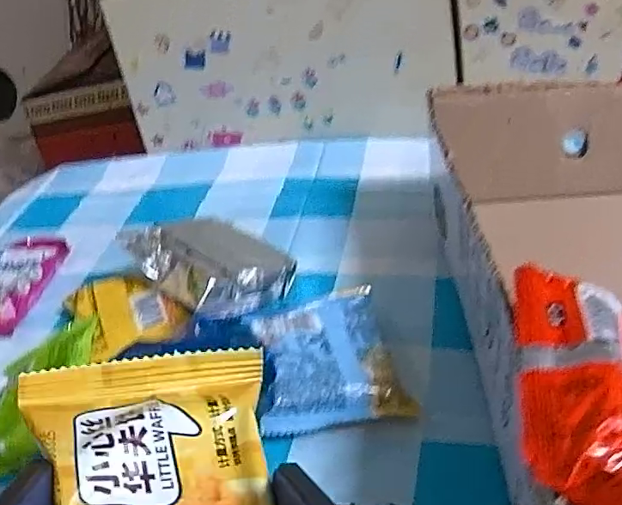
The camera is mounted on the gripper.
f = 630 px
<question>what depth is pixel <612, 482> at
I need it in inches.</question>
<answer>6.2 in</answer>
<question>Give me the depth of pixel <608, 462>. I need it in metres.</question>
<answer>0.156 m</answer>
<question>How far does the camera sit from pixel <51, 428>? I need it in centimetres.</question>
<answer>13.3 cm</answer>
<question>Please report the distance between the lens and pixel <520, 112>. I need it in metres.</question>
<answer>0.362 m</answer>
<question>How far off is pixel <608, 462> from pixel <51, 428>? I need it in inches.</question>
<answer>5.7 in</answer>
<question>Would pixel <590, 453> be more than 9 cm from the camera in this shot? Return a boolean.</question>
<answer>true</answer>
